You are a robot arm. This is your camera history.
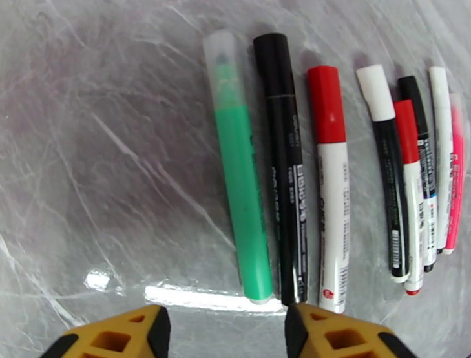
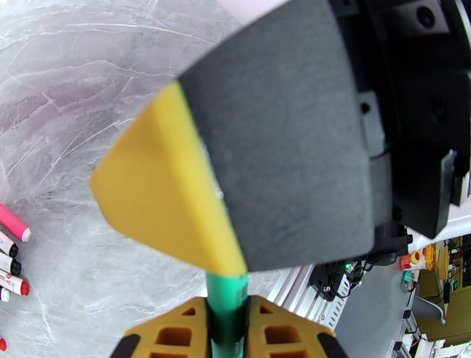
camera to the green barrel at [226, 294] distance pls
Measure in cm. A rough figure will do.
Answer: 7
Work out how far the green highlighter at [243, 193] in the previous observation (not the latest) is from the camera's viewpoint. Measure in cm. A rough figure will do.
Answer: 12
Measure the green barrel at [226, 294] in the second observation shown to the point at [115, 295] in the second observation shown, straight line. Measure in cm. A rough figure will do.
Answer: 19
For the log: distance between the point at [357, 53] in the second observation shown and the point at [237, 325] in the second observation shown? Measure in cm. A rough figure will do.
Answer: 9
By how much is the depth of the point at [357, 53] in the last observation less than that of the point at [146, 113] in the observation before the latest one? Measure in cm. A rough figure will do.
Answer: 7
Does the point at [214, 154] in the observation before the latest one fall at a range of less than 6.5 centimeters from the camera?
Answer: No.
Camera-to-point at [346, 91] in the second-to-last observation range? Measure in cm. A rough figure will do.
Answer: 14
